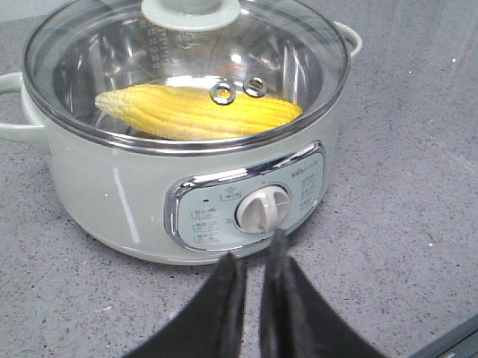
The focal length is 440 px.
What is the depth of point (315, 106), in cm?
29.3
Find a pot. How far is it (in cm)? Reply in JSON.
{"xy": [169, 201], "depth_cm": 27.4}
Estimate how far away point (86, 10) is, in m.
0.367
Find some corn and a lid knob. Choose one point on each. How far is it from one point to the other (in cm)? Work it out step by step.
Corn: pixel (169, 112), depth ≈ 36.1 cm
Lid knob: pixel (187, 11), depth ≈ 29.6 cm
Gap in the image plane ≈ 6.2 cm
Depth gap = 36.1 - 29.6 = 6.5 cm
Distance = sqrt(gap in the image plane^2 + depth gap^2) = sqrt(6.2^2 + 6.5^2) = 9.0 cm
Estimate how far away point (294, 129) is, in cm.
27.8
